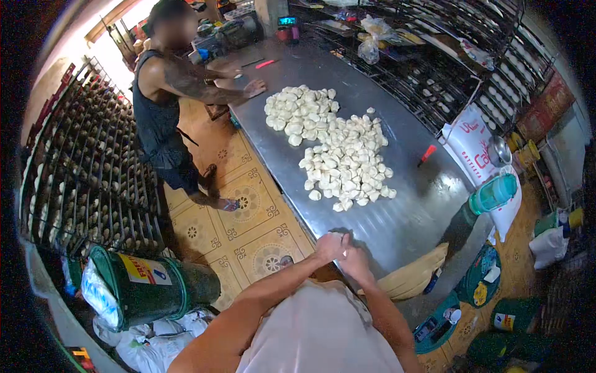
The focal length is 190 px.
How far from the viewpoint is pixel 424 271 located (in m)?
0.570

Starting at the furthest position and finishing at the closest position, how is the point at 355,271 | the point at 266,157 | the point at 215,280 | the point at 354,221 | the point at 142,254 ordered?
1. the point at 215,280
2. the point at 142,254
3. the point at 266,157
4. the point at 354,221
5. the point at 355,271

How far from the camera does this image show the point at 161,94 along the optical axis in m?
0.909

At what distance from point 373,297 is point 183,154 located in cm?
139.7

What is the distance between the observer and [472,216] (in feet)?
2.084

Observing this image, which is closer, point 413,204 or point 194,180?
point 413,204

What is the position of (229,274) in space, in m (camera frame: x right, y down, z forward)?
(-0.633, 0.730, 1.388)

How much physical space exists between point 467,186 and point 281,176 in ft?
2.981

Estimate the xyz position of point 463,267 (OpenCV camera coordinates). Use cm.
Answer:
(74.0, 37.3, 60.0)

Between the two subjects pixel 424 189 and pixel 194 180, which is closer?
pixel 424 189

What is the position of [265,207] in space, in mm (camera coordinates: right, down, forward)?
(-331, 170, 1553)

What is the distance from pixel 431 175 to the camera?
728mm

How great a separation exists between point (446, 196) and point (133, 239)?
6.204ft

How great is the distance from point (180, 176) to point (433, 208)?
5.165 ft

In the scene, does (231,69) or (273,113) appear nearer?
(273,113)

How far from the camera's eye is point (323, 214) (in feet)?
2.303

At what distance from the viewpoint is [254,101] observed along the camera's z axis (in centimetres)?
94.9

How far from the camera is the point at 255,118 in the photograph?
35.11 inches

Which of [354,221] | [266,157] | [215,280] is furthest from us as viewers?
[215,280]

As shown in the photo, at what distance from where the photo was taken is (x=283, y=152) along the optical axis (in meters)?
0.826

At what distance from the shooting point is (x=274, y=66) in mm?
1109

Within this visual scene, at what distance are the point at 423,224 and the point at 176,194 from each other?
206.0cm

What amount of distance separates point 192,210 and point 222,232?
415 millimetres
